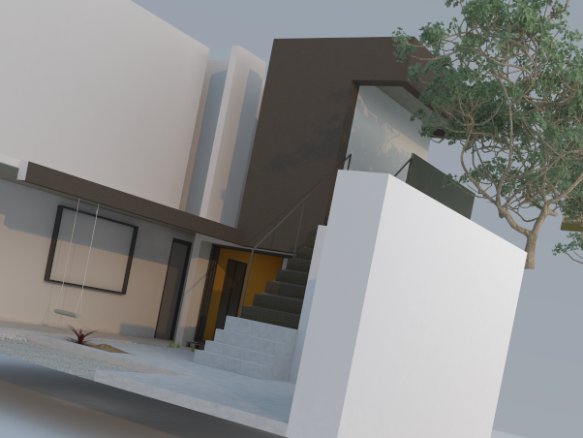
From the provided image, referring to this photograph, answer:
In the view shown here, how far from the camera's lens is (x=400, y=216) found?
7.55 m

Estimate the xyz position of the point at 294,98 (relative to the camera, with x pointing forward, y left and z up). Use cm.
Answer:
(1541, -5, 210)

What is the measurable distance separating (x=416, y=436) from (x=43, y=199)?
7.99 m

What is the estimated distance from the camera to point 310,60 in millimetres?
15395

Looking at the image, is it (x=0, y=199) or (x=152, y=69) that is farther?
(x=152, y=69)

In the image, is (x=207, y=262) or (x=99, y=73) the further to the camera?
(x=207, y=262)

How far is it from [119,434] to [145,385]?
57.8 inches

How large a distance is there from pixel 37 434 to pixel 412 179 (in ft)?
27.1

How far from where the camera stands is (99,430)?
9.26m

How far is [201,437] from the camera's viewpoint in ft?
33.4

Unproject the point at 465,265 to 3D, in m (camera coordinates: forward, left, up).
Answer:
(9.04, -1.81, -0.49)

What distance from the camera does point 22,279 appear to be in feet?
44.9

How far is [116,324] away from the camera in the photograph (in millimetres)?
15658

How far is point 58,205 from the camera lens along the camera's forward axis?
1419 cm

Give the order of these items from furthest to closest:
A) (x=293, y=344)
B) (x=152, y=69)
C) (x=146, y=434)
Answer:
(x=152, y=69)
(x=293, y=344)
(x=146, y=434)

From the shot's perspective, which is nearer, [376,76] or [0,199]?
[0,199]

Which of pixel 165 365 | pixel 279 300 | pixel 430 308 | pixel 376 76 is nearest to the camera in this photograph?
pixel 430 308

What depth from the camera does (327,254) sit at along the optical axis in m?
7.41

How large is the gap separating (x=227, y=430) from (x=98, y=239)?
17.3 ft

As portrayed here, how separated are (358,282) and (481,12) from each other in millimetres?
4889

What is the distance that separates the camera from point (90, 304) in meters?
15.0

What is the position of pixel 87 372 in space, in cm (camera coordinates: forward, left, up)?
(908, 221, -166)

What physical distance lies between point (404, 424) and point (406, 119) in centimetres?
957
